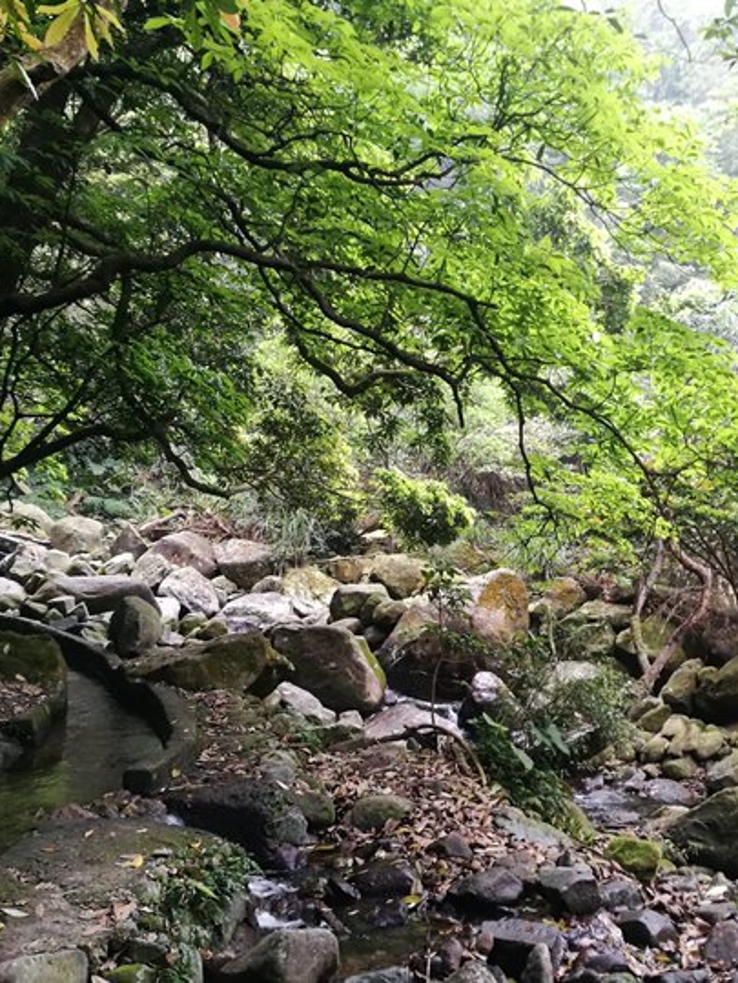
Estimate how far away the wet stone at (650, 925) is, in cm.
400.0
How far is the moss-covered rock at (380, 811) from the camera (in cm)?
495.0
